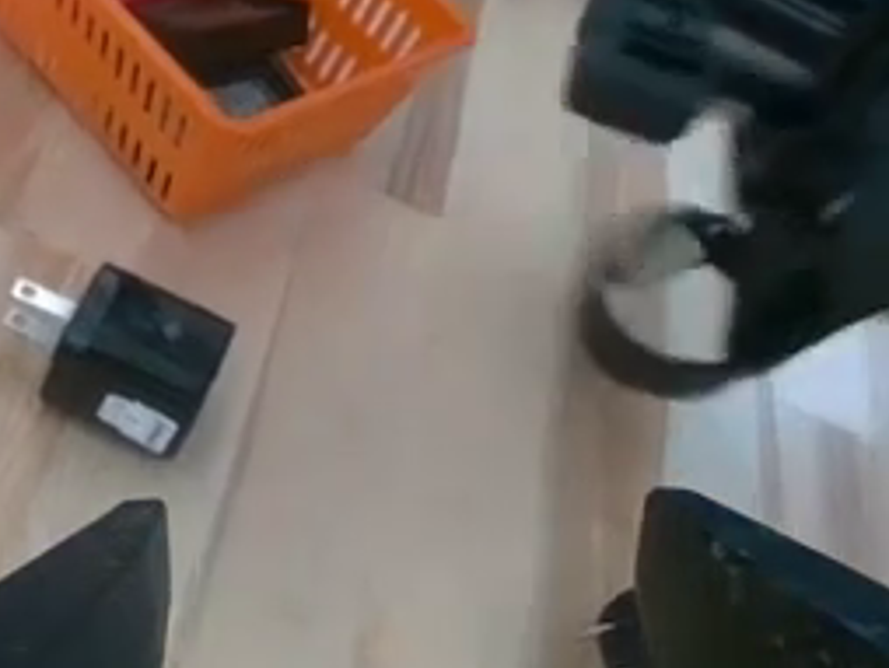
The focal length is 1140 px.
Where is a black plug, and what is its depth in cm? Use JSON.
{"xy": [141, 344], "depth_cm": 27.5}
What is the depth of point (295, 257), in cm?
35.5
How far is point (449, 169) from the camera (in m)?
0.408
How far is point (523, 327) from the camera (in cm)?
37.4
